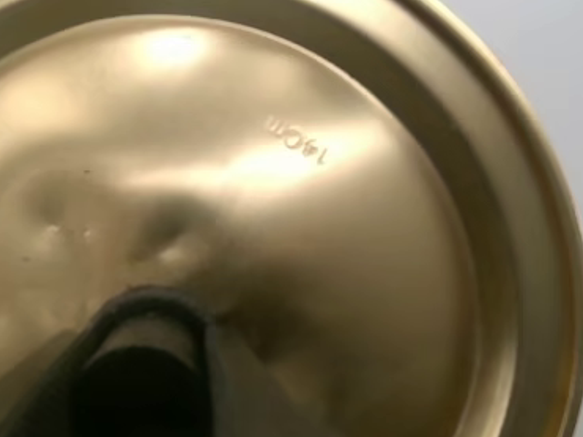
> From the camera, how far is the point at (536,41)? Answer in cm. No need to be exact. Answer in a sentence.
The estimated depth of the point at (536,41) from the camera is 42 cm.
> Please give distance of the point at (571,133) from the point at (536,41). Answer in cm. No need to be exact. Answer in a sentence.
In the real scene, the point at (571,133) and the point at (536,41) are separated by 7 cm, point to point.
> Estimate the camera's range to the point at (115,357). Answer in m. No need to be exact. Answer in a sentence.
Along the camera's viewing axis, the point at (115,357) is 0.10 m out.
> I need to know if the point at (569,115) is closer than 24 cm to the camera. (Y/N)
N.
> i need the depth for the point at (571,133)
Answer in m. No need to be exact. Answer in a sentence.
From the lens, the point at (571,133) is about 0.43 m away.
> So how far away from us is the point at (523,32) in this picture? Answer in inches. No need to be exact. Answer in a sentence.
Looking through the camera, the point at (523,32) is about 16 in away.
